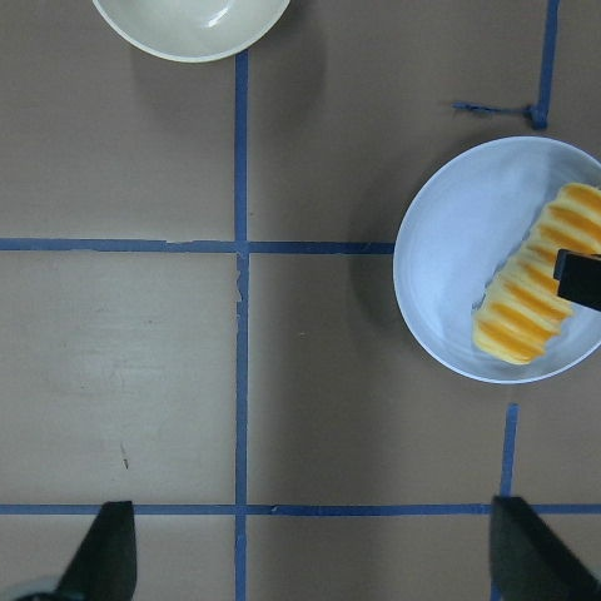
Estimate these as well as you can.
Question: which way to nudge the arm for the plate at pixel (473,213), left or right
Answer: right

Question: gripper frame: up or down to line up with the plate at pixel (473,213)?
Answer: up

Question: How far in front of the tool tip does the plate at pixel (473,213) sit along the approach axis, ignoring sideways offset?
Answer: 337 millimeters

